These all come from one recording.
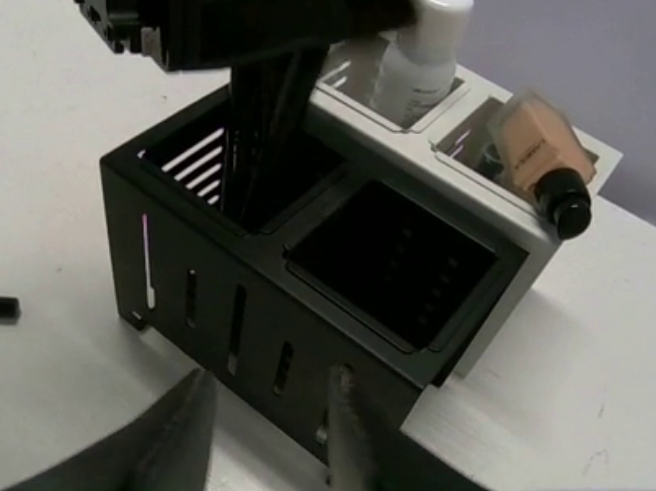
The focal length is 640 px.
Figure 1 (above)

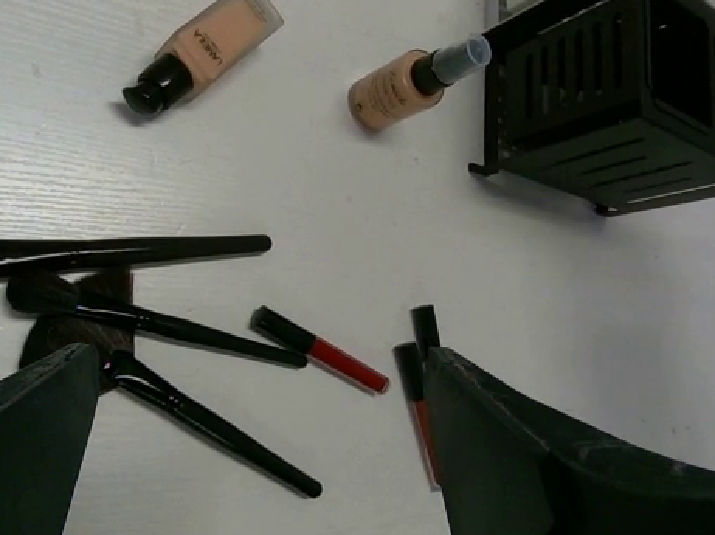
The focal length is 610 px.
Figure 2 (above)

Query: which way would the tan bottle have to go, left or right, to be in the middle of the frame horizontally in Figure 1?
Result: Left
